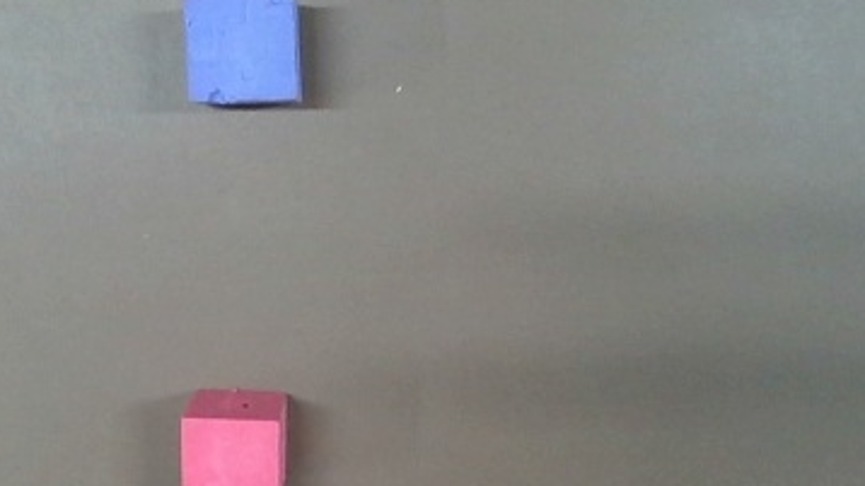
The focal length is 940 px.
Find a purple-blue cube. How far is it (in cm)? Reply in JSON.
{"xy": [242, 32], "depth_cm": 51.4}
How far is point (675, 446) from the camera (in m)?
0.615
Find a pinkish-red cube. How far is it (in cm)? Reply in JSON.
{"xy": [233, 426], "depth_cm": 56.6}
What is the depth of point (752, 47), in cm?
56.1
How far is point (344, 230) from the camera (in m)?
0.595
